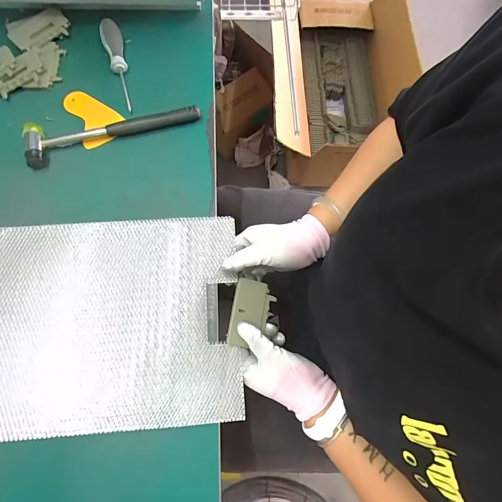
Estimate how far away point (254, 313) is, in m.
0.413
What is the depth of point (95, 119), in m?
0.469
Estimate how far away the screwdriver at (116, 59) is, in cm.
49.0
